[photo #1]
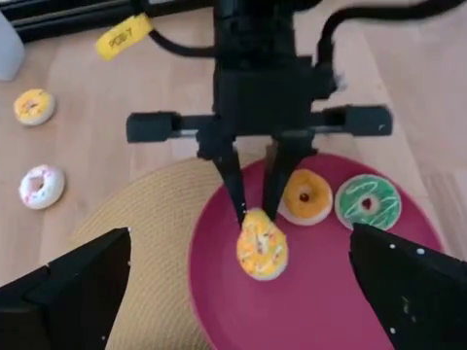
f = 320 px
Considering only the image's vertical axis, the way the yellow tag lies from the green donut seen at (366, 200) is up.
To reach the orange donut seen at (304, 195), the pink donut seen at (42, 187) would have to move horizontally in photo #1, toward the right.
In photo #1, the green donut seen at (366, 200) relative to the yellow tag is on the right.
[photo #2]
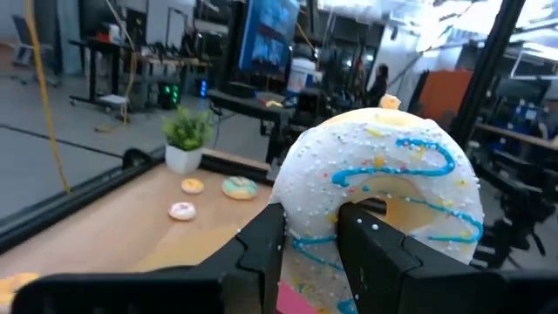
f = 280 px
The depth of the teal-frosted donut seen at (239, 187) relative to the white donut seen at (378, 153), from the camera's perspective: farther.
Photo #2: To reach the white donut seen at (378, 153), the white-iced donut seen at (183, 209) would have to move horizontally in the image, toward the right.
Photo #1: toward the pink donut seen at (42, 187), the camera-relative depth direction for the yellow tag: farther
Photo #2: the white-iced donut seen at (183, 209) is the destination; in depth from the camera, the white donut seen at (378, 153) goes farther
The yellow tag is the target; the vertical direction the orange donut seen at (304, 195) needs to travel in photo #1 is up.
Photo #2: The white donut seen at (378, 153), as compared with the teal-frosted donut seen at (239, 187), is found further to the right in the image.
